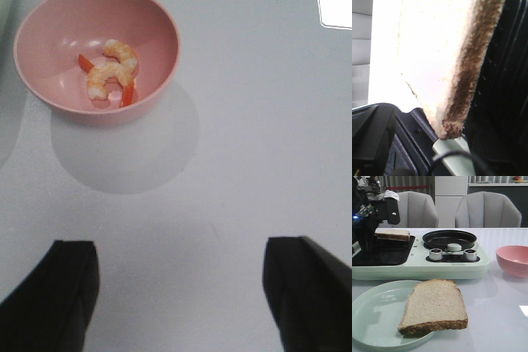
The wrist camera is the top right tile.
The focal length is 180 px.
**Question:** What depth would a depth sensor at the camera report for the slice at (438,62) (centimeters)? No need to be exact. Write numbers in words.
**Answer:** Twelve centimetres.

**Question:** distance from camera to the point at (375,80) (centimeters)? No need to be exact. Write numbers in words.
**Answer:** Fifty-three centimetres.

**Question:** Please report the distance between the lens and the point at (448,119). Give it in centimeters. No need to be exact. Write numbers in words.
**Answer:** Eleven centimetres.

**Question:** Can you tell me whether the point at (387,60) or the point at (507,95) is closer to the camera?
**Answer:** The point at (507,95).

